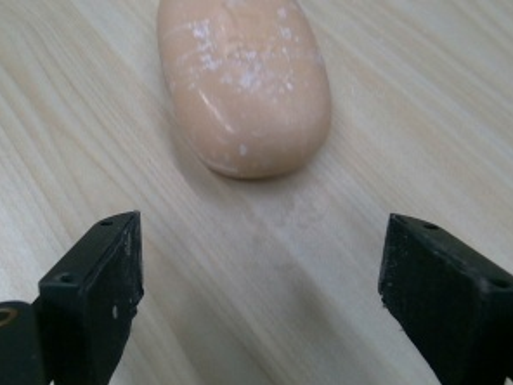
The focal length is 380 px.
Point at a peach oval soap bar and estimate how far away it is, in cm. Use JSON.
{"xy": [245, 82], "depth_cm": 12.4}
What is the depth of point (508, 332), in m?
0.064
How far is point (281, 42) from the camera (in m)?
0.130
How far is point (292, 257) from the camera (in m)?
0.135
